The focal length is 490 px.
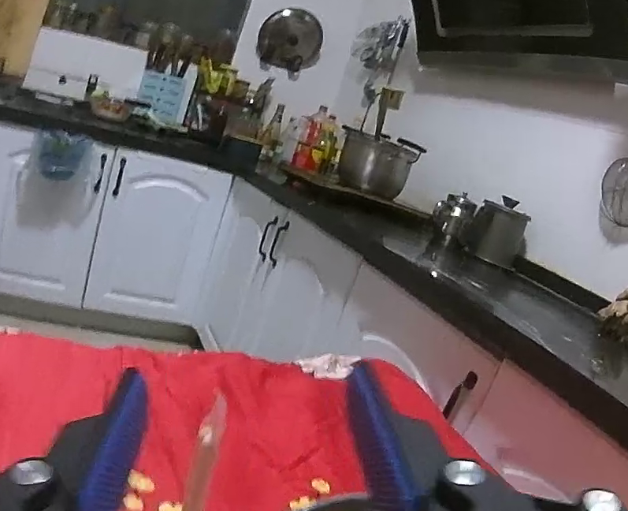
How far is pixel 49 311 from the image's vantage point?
1.523 metres

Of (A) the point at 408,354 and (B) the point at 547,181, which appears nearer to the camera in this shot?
(A) the point at 408,354

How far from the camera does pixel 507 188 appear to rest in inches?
52.68

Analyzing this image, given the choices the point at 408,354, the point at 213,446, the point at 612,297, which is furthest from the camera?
the point at 612,297

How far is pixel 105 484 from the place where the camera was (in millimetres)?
77

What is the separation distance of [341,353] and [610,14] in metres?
1.022

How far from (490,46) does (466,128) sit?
0.295 metres

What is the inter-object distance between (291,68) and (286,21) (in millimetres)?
226

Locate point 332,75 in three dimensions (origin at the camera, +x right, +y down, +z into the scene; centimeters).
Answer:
(10.5, -86.0, 222.3)

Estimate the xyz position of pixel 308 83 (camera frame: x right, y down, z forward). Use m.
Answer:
(-0.010, -0.806, 2.196)

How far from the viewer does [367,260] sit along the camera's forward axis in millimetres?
922

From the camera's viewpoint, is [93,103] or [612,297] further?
[93,103]

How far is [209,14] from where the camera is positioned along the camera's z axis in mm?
2008

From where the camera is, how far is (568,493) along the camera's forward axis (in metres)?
0.469

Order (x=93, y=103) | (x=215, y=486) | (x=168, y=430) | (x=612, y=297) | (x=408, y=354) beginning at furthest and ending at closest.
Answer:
(x=93, y=103), (x=612, y=297), (x=408, y=354), (x=168, y=430), (x=215, y=486)

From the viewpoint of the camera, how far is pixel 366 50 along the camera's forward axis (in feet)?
6.749

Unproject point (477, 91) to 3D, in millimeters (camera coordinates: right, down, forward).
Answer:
(558, -542, 1498)

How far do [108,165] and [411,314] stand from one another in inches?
43.73

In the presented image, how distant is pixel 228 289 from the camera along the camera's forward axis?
152.4 centimetres

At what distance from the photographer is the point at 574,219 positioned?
112.1 centimetres

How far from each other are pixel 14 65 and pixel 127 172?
0.809m

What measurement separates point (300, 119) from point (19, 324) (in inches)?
54.42

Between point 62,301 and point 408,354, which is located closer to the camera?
point 408,354
